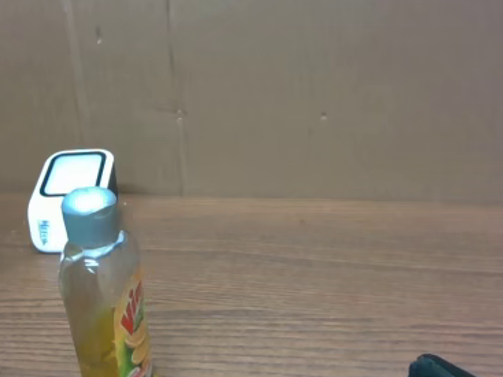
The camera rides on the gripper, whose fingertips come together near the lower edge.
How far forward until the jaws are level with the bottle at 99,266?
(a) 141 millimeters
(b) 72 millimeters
(a) 141 millimeters

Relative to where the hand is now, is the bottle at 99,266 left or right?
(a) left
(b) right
(a) left

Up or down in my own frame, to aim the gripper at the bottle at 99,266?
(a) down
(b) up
(a) down

